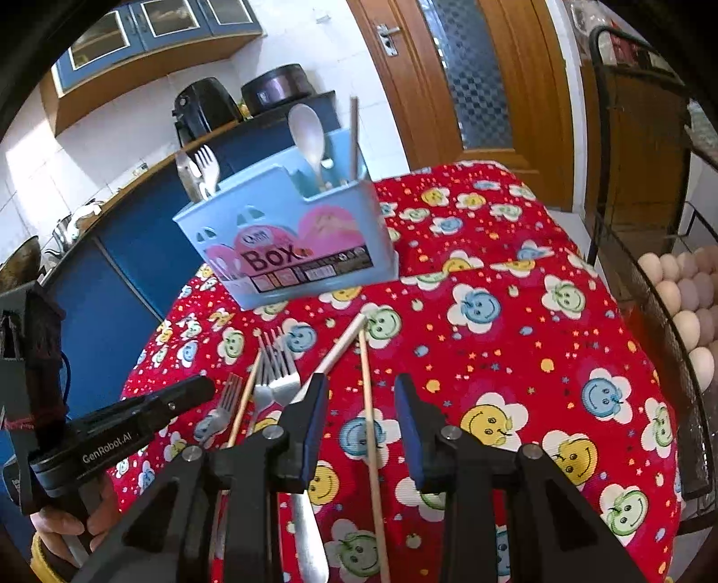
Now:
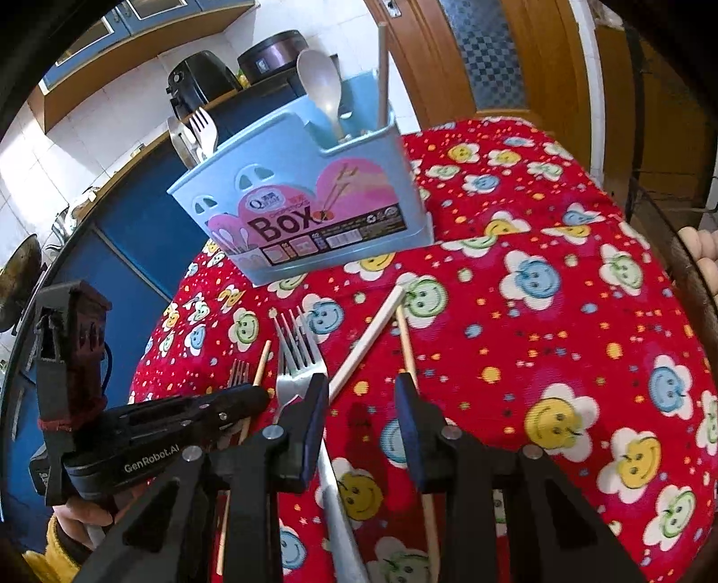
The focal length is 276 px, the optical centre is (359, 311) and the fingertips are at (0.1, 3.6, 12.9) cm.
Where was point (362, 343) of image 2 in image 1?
[329, 360]
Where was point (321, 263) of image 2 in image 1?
[300, 293]
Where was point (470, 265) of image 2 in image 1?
[423, 297]
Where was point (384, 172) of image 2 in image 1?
[355, 218]
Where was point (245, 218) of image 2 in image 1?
[239, 250]
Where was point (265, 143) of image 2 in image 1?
[258, 189]
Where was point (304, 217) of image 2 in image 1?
[288, 253]
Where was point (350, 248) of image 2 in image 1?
[325, 281]
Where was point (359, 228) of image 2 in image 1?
[332, 265]
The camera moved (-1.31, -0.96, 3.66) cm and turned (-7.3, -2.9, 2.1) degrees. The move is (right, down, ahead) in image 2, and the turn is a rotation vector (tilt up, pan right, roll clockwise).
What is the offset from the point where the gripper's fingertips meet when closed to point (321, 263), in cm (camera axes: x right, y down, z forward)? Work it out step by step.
In image 1: (300, 293)
Lens distortion: small
With the camera's turn undone = (300, 293) rotated by (7.3, 2.9, -2.1) degrees = (312, 259)
Parallax in x = 312 - 321 = -9 px, too small to triangulate
Depth ~ 22.9 cm
Right of the camera = (x - centre x) * depth / focal length = (321 - 359) * 22.9 / 276 = -3.2 cm
Down from the camera = (y - centre y) * depth / focal length = (263 - 311) * 22.9 / 276 = -4.0 cm
Offset = (right, down, depth) - fingertips = (-3.2, -4.0, 22.9) - (0.1, 3.6, 12.9) = (-3.3, -7.6, 10.0) cm
Would the fingertips close on that exact spot? no
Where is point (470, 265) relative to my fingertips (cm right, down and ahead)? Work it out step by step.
In image 1: (423, 297)
Lens distortion: too large to triangulate
Depth ~ 16.4 cm
Right of the camera ~ 7.1 cm
Down from the camera ~ -3.0 cm
Offset = (right, down, depth) - fingertips = (7.1, -3.0, 16.4) - (0.1, 3.6, 12.9) = (7.0, -6.6, 3.5) cm
Would the fingertips close on that exact spot? no
